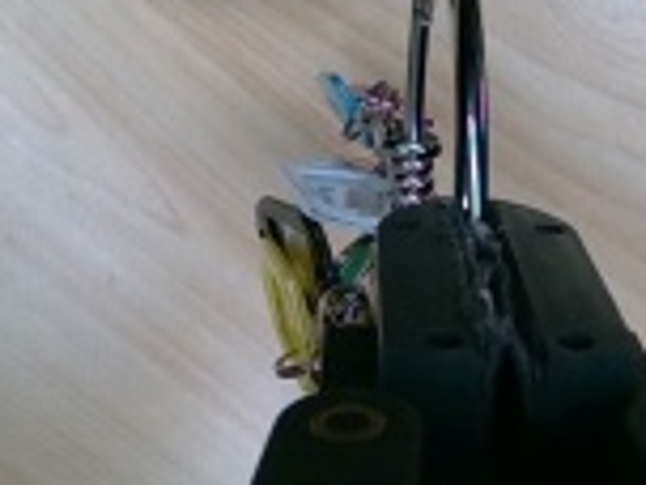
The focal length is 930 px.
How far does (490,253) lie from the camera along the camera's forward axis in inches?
4.47

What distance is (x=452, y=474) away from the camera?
0.082 metres

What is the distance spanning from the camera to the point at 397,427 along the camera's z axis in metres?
0.074

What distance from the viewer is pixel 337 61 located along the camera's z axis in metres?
0.302

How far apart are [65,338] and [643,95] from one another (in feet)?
0.697

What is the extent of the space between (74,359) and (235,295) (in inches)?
2.32

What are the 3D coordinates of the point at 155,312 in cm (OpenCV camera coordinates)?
(-5.6, 2.4, 31.8)

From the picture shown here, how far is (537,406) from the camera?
79 millimetres

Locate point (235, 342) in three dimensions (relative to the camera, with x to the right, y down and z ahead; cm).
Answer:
(-2.9, 3.4, 32.1)

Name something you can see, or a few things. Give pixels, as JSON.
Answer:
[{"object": "key ring", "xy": [452, 57]}]

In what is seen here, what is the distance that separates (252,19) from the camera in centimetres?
29.9

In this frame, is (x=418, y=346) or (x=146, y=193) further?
(x=146, y=193)

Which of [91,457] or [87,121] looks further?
[91,457]

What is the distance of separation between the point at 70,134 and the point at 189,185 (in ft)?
0.134

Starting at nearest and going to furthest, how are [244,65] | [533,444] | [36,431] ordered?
[533,444] < [244,65] < [36,431]

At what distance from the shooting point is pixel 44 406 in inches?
12.71

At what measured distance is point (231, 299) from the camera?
0.317 m

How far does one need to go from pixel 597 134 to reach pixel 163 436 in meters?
0.183
